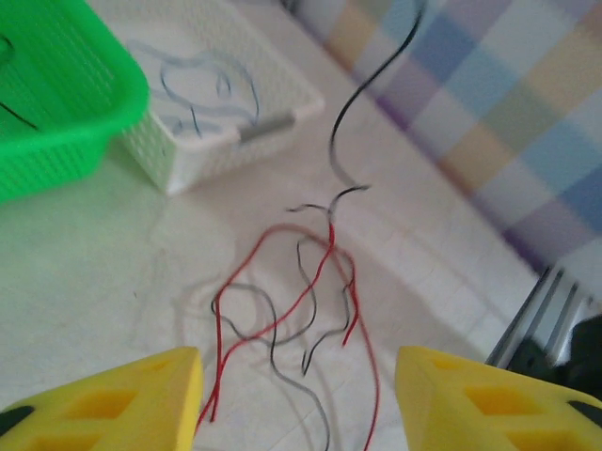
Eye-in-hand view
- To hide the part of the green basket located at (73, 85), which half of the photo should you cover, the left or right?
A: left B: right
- A
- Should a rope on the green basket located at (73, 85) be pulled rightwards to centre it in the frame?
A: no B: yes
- B
